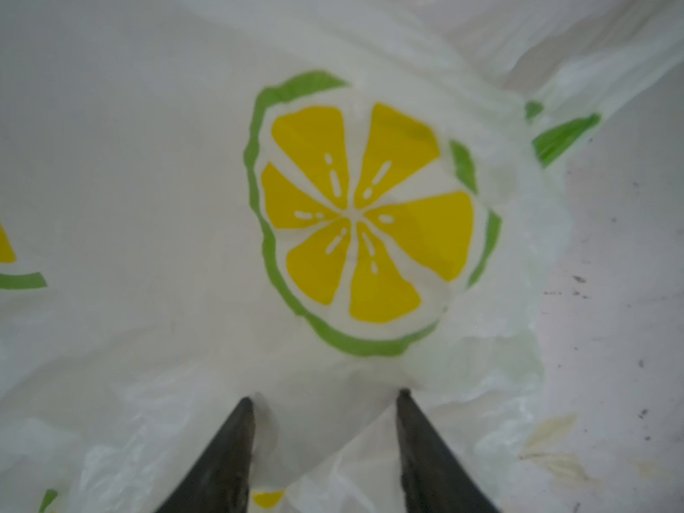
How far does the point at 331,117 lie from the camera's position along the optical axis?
109mm

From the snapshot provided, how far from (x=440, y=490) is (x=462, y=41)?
4.88 inches

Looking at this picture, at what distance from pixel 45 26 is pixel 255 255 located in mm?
108

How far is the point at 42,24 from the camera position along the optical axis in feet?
0.316

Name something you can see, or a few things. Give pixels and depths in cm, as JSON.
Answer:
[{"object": "white lemon-print bag", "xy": [364, 212], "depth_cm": 11.8}]

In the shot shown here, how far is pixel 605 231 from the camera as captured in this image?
0.123m

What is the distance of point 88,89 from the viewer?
102 millimetres

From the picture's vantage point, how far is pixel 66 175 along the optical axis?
0.113 meters

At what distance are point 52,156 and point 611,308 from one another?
241 millimetres

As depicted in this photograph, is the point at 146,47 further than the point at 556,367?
No

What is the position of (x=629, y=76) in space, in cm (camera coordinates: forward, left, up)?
(10.7, -10.1, 6.0)

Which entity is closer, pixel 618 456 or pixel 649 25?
pixel 649 25

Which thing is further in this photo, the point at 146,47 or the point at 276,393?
the point at 276,393

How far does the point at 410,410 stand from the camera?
0.089 m

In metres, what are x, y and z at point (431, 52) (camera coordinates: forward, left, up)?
(0.101, -0.031, 0.067)

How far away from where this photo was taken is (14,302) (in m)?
0.126

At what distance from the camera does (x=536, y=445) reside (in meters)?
0.147
